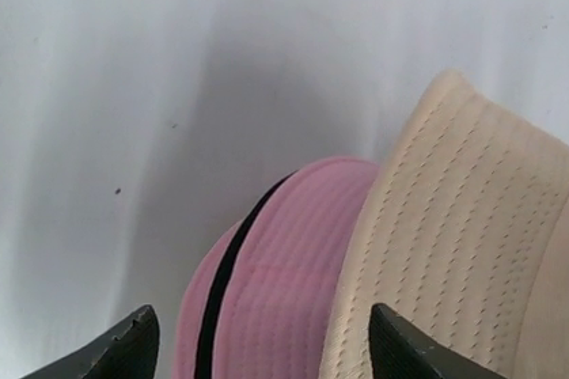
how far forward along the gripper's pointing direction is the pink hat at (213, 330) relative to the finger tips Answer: Still 0.027 m.
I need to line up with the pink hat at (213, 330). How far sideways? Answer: Probably 0.019 m to the left.
